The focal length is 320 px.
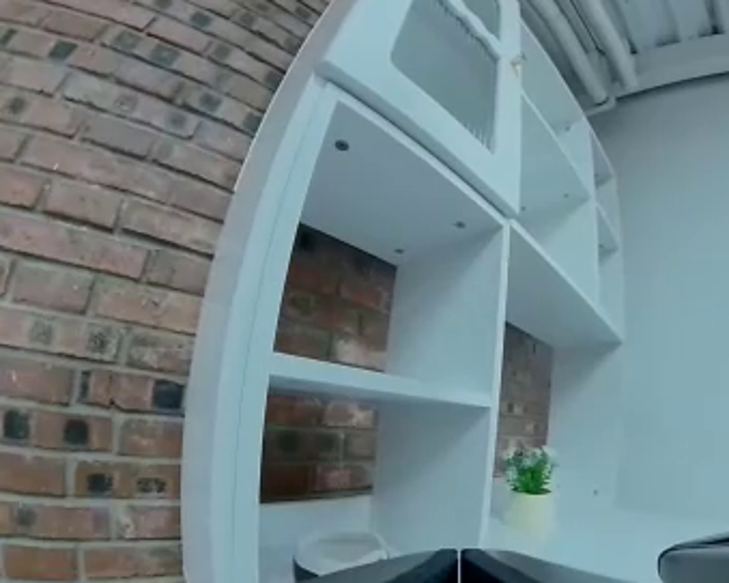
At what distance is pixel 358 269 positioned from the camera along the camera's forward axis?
2.146 ft

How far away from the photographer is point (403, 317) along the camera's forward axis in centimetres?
52.7

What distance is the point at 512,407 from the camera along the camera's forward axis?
34.82 inches

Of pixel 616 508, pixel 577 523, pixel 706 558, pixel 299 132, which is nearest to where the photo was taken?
pixel 706 558

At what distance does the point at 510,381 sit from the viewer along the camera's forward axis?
89.6 centimetres

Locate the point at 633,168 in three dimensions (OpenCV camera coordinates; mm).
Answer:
(1020, -582, 1061)

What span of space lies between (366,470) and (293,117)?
1.830 ft

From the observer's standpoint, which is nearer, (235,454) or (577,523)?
(235,454)

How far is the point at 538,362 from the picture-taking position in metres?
1.026

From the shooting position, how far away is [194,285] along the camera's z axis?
1.597 ft

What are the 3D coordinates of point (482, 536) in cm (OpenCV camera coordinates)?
(12.3, 27.4, 27.8)

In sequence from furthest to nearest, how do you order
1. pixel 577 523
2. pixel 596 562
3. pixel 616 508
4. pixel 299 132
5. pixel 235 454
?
1. pixel 616 508
2. pixel 577 523
3. pixel 596 562
4. pixel 299 132
5. pixel 235 454

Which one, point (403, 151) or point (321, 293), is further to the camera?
point (321, 293)

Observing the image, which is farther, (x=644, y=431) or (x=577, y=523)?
(x=644, y=431)

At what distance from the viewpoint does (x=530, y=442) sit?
3.008 ft

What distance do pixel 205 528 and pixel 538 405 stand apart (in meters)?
1.110

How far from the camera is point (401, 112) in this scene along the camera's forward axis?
12.65 inches

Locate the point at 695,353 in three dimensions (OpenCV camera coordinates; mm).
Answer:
(891, 105, 591)

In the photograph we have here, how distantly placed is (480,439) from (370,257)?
1.430 ft

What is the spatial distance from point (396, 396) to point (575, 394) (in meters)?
0.831

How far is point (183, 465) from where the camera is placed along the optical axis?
1.111ft

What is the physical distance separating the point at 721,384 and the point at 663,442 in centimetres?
23.7

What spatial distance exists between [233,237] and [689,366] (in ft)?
3.444
